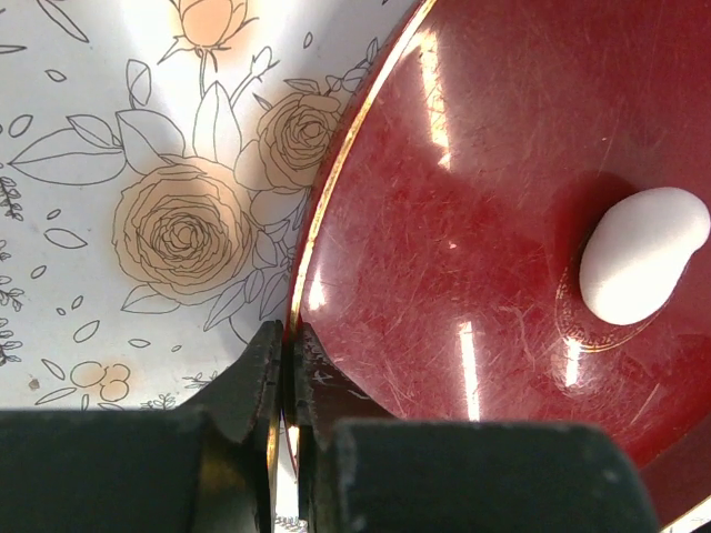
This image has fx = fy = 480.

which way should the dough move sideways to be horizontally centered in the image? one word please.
left
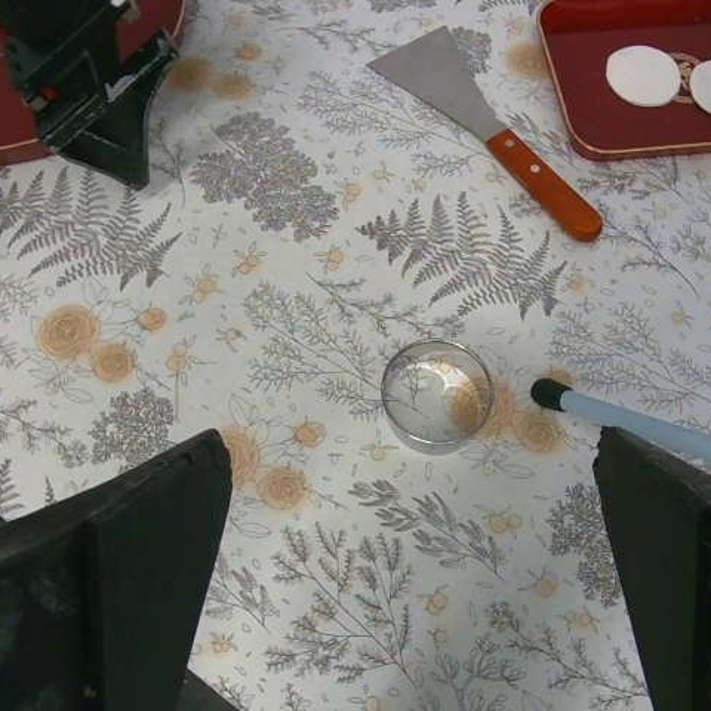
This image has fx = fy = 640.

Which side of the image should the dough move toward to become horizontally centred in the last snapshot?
left
